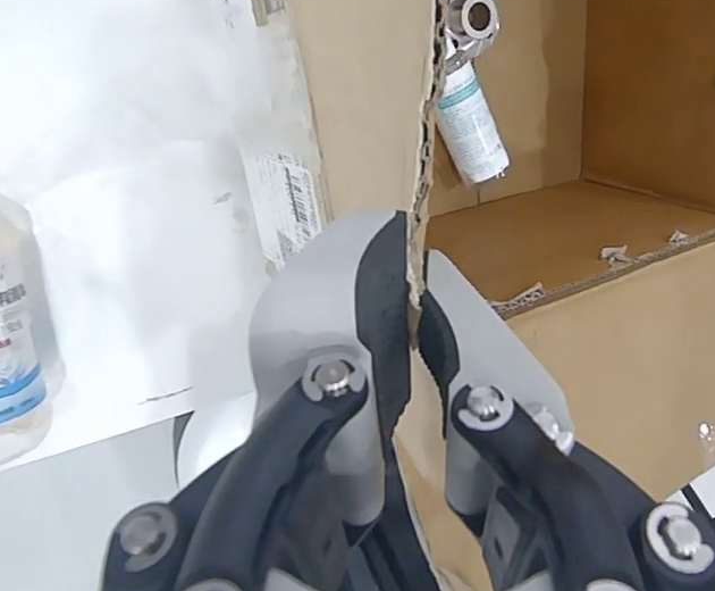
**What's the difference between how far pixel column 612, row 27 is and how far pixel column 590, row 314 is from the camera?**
Depth difference is 8.8 cm.

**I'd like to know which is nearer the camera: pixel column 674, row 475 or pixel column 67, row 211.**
The closer one is pixel column 674, row 475.

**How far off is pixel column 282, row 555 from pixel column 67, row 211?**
34.3 cm

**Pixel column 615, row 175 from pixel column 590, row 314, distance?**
They're about 17.8 cm apart.

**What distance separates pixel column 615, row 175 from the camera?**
Roughly 39.4 cm from the viewpoint.

